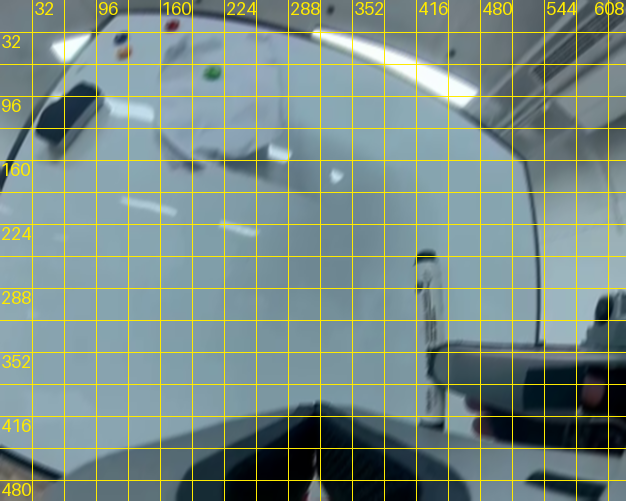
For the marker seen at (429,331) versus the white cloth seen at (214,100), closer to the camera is the marker.
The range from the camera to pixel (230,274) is 30.7 centimeters.
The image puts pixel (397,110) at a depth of 48.4 centimeters.
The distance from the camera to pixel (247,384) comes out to 27.9 centimeters.
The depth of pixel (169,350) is 26.0 centimeters.
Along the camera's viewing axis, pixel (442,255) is 42.9 centimeters out.
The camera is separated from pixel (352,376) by 32.4 centimeters.
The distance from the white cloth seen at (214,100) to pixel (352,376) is 48.7 centimeters.
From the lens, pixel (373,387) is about 33.0 centimeters away.
